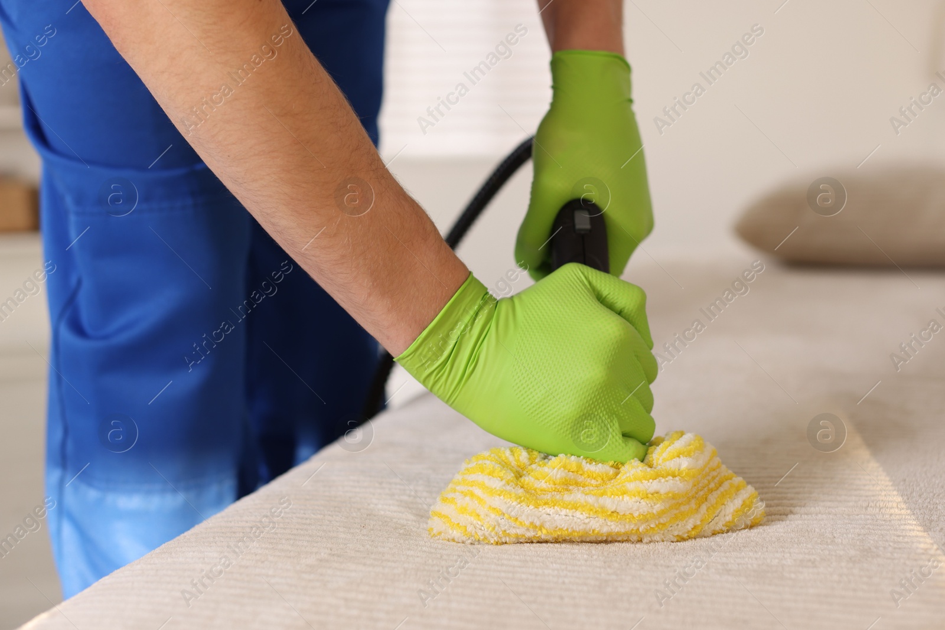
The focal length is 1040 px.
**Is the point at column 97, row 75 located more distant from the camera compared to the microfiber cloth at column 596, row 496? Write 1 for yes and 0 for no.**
1

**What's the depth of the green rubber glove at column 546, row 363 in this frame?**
Around 537 millimeters.

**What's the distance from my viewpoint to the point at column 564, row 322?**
Around 545 millimeters.

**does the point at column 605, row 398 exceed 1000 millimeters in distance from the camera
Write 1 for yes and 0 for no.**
0

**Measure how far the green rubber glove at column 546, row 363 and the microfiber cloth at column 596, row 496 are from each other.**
Around 76 millimeters.

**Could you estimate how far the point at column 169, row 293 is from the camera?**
Around 656 millimeters.

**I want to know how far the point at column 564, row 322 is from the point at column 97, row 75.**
Around 316 millimeters.

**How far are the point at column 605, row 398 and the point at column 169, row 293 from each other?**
Around 293 millimeters.

